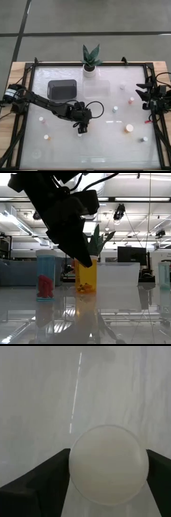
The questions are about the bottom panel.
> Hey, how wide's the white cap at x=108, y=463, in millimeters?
40 mm
